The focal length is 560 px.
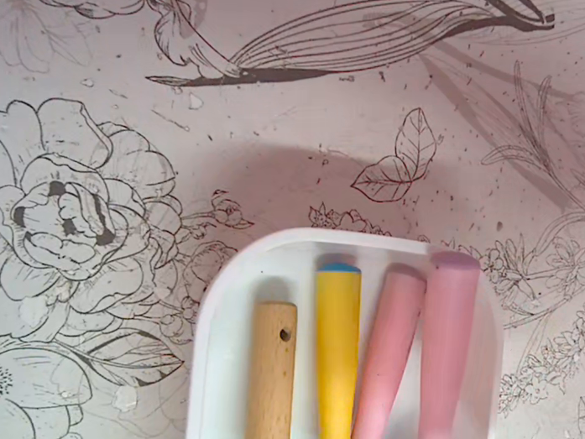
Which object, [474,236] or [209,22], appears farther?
[474,236]

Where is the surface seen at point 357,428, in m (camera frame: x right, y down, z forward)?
(0.036, 0.108, 0.302)

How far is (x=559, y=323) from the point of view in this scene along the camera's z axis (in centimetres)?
37.9

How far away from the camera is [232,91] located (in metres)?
0.315

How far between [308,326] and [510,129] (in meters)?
0.185

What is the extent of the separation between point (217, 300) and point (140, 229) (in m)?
0.077

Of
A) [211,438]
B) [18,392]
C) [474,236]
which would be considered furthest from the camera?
[474,236]

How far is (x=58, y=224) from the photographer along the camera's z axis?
0.954ft

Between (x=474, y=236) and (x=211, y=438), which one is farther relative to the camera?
(x=474, y=236)

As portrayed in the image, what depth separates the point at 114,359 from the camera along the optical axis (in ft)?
0.971

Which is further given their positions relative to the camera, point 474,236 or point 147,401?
point 474,236

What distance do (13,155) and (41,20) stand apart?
2.31 inches

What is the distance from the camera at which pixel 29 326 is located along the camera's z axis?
0.286 meters

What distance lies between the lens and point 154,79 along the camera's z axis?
0.304 metres

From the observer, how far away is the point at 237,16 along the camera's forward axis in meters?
0.316

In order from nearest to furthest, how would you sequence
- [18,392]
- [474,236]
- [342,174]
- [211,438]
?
1. [18,392]
2. [211,438]
3. [342,174]
4. [474,236]

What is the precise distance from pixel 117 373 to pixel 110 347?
1.3cm

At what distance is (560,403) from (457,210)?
16.3 centimetres

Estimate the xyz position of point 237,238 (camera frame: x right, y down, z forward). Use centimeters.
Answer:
(-2.7, 1.1, 31.4)

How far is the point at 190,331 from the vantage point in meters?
0.306

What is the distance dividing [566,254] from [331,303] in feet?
0.643

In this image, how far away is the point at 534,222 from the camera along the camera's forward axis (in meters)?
0.373

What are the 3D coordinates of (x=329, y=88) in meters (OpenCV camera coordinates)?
(0.023, -0.068, 0.331)
